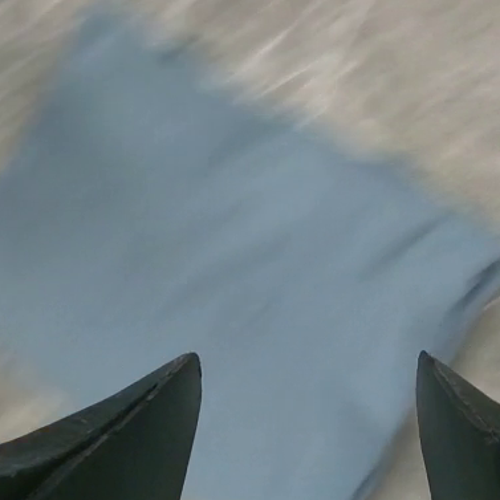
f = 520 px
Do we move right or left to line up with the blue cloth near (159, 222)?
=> Left.
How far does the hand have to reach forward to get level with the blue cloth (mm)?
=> Roughly 161 mm.
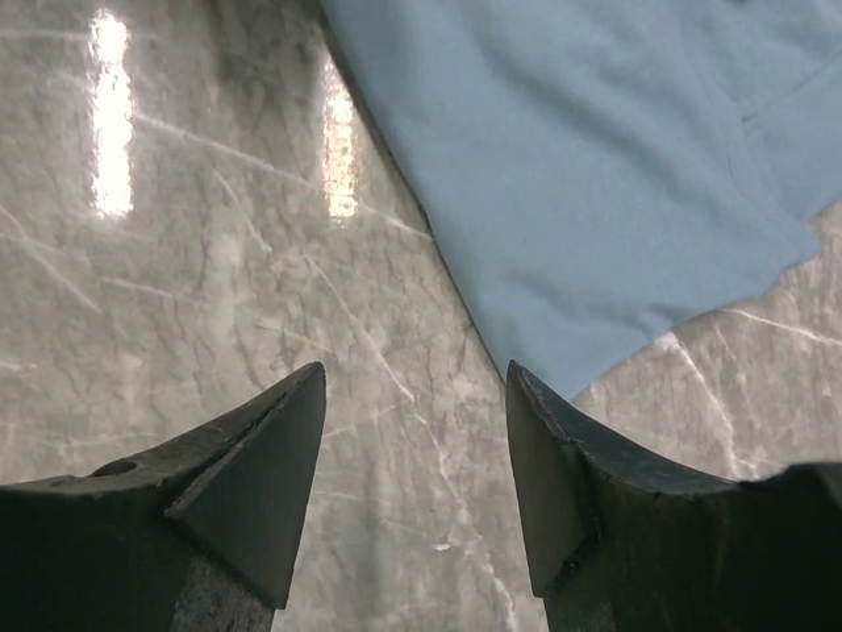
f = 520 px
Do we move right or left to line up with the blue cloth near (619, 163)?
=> Right.
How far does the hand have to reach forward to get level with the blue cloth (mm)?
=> Roughly 191 mm.
